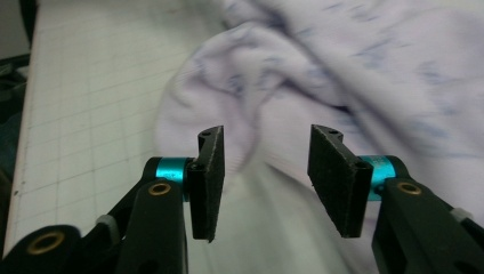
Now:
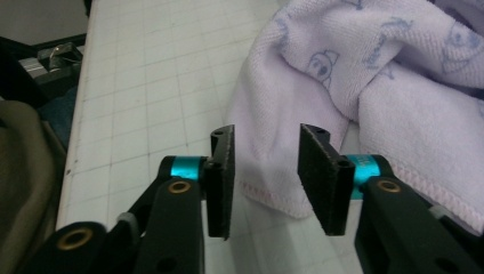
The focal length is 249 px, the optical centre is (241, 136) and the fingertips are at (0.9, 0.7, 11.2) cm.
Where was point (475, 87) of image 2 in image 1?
[335, 105]
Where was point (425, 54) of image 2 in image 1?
[298, 81]
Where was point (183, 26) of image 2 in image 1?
[124, 57]
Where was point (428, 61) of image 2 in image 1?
[302, 86]
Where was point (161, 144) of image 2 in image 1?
[105, 161]
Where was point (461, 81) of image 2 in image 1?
[326, 100]
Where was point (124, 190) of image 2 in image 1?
[72, 203]
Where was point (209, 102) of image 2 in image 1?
[147, 122]
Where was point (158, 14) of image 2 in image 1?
[100, 46]
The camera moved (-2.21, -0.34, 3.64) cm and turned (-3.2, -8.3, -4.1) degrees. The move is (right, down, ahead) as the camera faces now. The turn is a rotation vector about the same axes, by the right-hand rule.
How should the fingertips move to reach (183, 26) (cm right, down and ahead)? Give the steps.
In image 1: (124, 57)
Lens distortion: small, but there's too little parallax to triangulate reliably
Depth by eye ≈ 20.8 cm
Right of the camera = (x − centre x) × depth / focal length = (183 − 241) × 20.8 / 249 = -4.8 cm
Down from the camera = (y − centre y) × depth / focal length = (26 − 136) × 20.8 / 249 = -9.2 cm
Offset = (right, down, depth) − fingertips = (-4.8, -9.2, 20.8) − (0.9, 0.7, 11.2) = (-5.7, -9.9, 9.6) cm
Between the fingers? no
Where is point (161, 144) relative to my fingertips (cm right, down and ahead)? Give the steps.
In image 1: (105, 161)
Lens distortion: small, but there's too little parallax to triangulate reliably
Depth by eye ≈ 14.9 cm
Right of the camera = (x − centre x) × depth / focal length = (161 − 241) × 14.9 / 249 = -4.8 cm
Down from the camera = (y − centre y) × depth / focal length = (144 − 136) × 14.9 / 249 = 0.5 cm
Offset = (right, down, depth) − fingertips = (-4.8, 0.5, 14.9) − (0.9, 0.7, 11.2) = (-5.7, -0.2, 3.7) cm
Between the fingers? no
